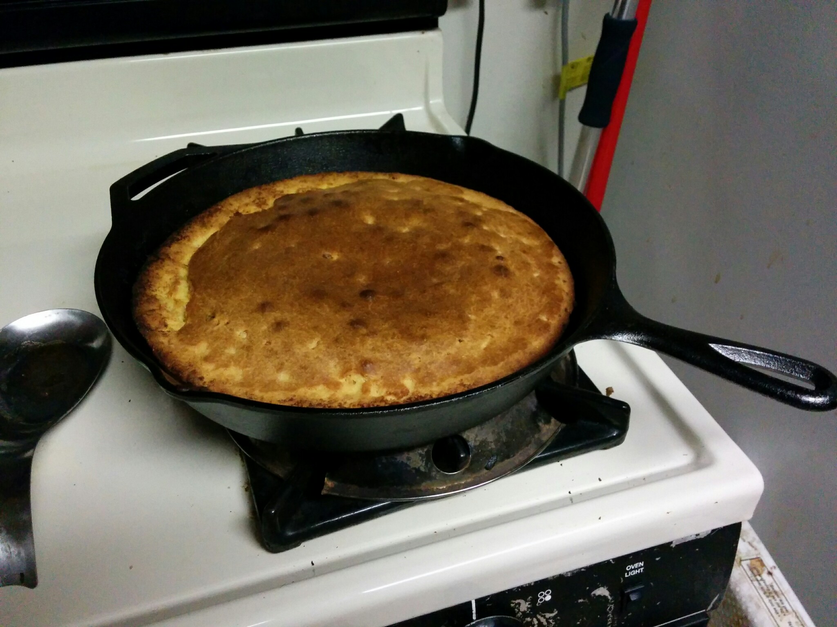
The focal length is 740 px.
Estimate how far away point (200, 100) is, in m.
0.638
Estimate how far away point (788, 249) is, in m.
0.651
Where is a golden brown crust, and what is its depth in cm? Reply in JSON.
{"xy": [352, 292], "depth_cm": 44.6}
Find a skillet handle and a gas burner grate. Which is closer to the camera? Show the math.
Skillet handle: pixel (158, 173), depth ≈ 50.0 cm
Gas burner grate: pixel (334, 513), depth ≈ 37.9 cm
Comparison: 37.9 < 50.0
Closer to the camera: gas burner grate
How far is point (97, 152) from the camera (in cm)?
62.2
